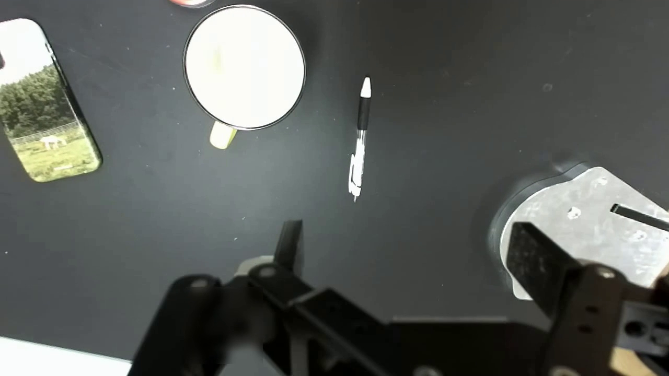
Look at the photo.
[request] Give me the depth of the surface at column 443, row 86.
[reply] 41.2 cm
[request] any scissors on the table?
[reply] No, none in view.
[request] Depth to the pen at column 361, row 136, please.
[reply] 42.2 cm
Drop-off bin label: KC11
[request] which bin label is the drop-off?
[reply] KC11
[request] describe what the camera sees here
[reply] A dark tabletop seen from above with a white mug, a pen, a phone-like item showing a white horse in a field, and a flat silver metal plate, with black gripper parts along the bottom.
